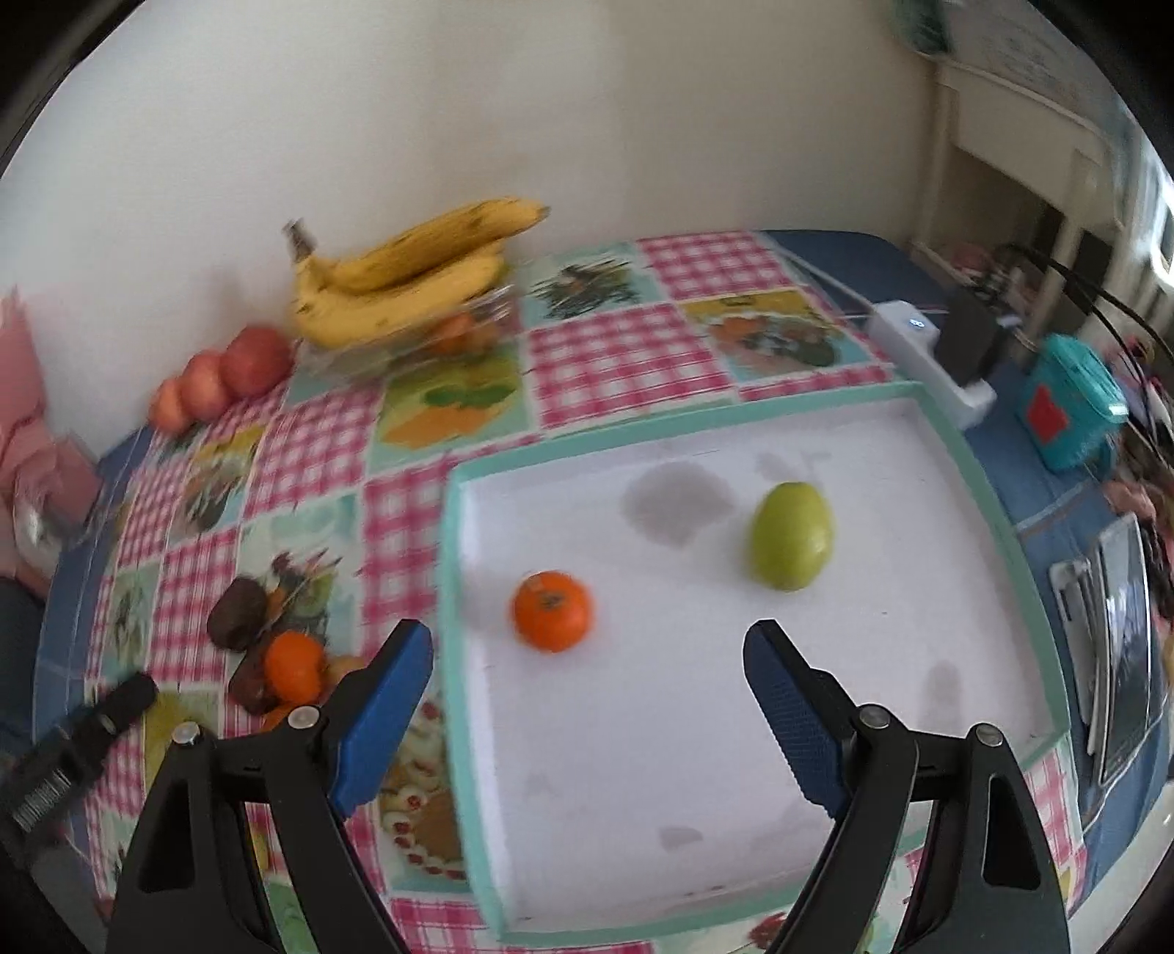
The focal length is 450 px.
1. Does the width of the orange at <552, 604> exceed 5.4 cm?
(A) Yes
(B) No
B
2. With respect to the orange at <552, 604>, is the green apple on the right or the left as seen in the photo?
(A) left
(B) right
B
